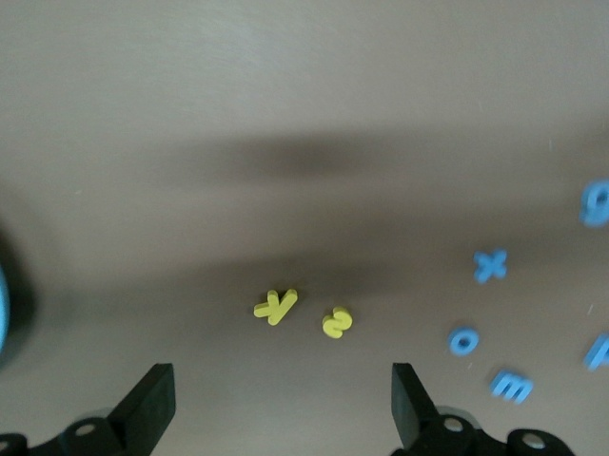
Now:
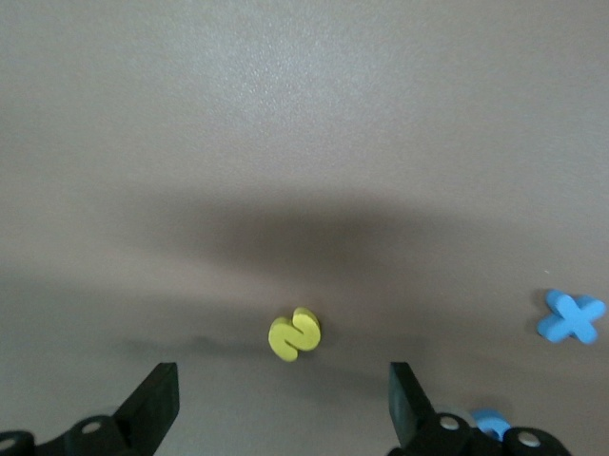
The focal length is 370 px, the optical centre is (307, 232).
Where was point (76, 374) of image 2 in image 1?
[222, 384]
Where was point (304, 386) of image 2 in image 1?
[351, 349]
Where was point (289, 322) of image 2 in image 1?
[332, 319]
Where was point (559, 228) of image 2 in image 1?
[467, 219]
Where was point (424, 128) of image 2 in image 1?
[373, 194]
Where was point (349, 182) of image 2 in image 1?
[340, 236]
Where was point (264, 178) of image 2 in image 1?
[292, 249]
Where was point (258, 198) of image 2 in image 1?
[292, 260]
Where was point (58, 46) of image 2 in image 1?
[158, 220]
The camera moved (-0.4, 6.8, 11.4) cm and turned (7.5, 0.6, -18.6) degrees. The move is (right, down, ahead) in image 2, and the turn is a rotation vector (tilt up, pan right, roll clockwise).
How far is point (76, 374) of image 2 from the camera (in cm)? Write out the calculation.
Same point in image 1: (222, 384)
Lens distortion: small
Corrected for the turn = (222, 384) rotated by (-7.5, -0.6, 18.6) degrees = (158, 405)
Parallax in x = 158 − 76 = 82 px
Pixels from centre = 158 − 307 = -149 px
Depth = (focal length × move right − pixels from centre × move ahead) ÷ parallax = (370 × (-0.4) − (-149) × 11.4) ÷ 82 = (-148 − (-1698.6)) ÷ 82 = 1550.6 ÷ 82 = 18.9 cm
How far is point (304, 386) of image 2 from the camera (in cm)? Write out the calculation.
Same point in image 1: (351, 349)
Lens distortion: small
Corrected for the turn = (351, 349) rotated by (-7.5, -0.6, 18.6) degrees = (300, 412)
Parallax in y = 412 − 386 = 26 px
Pixels from centre = 412 − 232 = 180 px
Depth = (focal length × move down − pixels from centre × move ahead) ÷ parallax = (370 × 6.8 − 180 × 11.4) ÷ 26 = (2516 − 2052) ÷ 26 = 464 ÷ 26 = 17.8 cm
